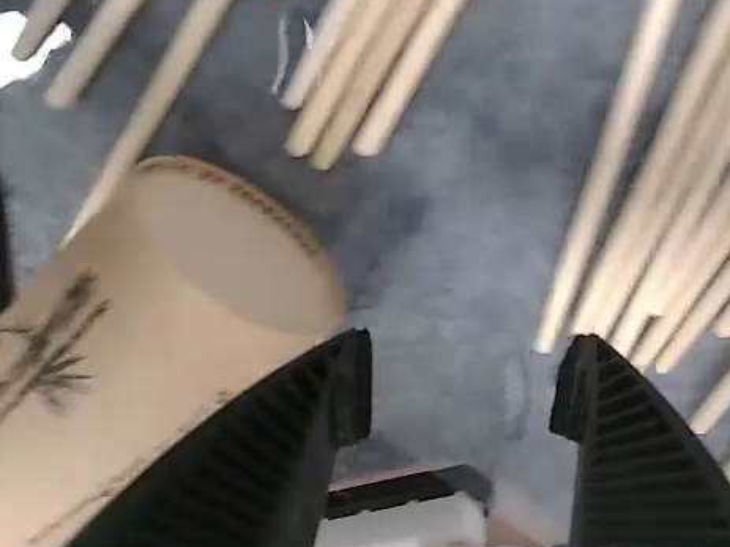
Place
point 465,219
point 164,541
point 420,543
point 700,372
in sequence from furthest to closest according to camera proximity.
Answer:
point 420,543
point 700,372
point 465,219
point 164,541

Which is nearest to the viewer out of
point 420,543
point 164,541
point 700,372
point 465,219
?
point 164,541

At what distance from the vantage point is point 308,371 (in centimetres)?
12.0

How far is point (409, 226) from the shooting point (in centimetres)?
18.1

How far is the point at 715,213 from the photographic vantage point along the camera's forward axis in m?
0.172

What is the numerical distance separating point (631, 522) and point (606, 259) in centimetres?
10.4

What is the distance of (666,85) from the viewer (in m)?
0.157

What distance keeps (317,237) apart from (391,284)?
0.024m

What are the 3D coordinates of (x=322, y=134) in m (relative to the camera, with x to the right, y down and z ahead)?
(-0.010, -0.033, 0.170)

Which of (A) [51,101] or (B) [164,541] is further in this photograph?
(A) [51,101]

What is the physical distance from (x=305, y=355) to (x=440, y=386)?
0.306ft

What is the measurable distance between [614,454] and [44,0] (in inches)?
5.72

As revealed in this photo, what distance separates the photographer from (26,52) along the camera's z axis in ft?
0.537

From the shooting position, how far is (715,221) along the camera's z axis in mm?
173

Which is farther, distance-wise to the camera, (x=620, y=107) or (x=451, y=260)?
(x=451, y=260)

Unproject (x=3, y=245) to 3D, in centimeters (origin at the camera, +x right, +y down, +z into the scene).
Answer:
(-9.3, -0.8, 19.2)

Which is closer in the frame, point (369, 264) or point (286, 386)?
point (286, 386)

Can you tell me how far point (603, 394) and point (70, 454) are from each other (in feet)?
0.304

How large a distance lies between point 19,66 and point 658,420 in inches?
6.00

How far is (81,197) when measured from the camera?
0.599ft

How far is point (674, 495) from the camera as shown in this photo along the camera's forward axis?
0.291ft

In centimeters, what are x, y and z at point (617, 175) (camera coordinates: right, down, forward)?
(6.2, -2.4, 17.0)

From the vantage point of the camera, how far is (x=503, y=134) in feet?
0.545
